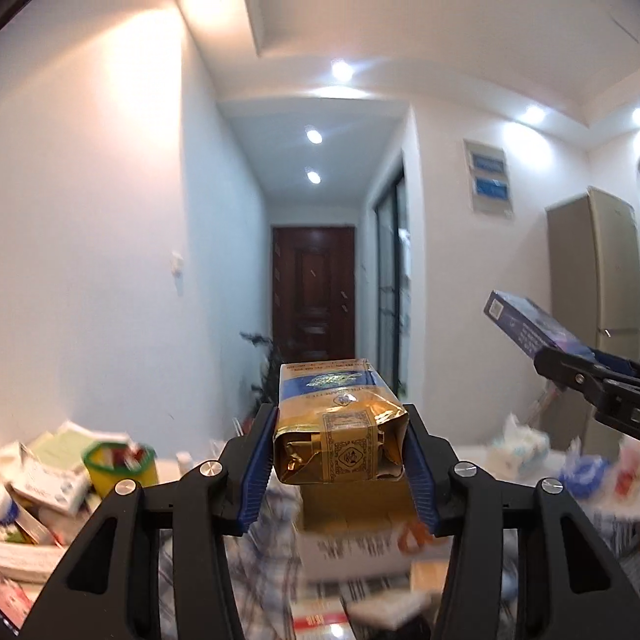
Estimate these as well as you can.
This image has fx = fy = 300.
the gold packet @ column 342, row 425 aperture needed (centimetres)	4.5
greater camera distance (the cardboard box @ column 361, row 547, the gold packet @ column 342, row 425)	cardboard box
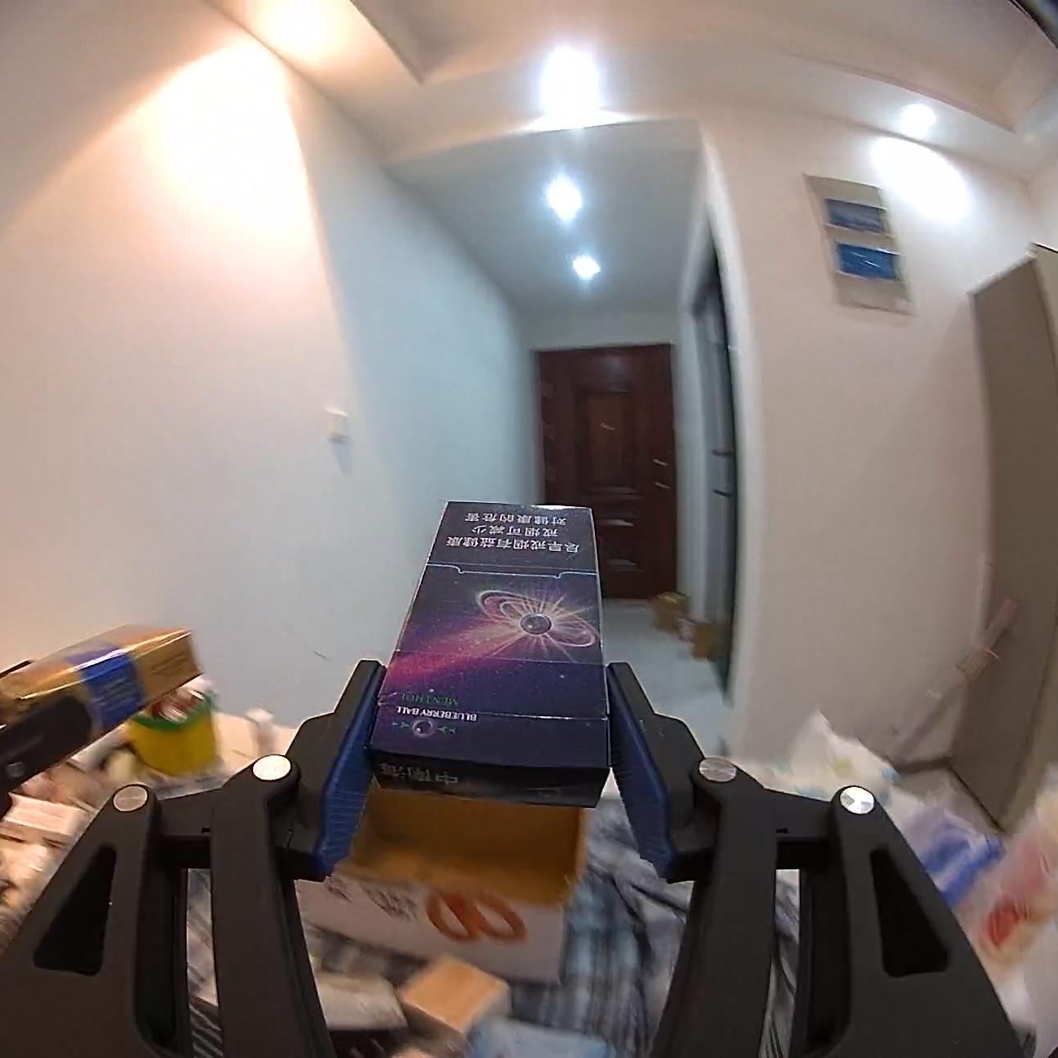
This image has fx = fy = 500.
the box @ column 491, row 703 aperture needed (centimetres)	4.8
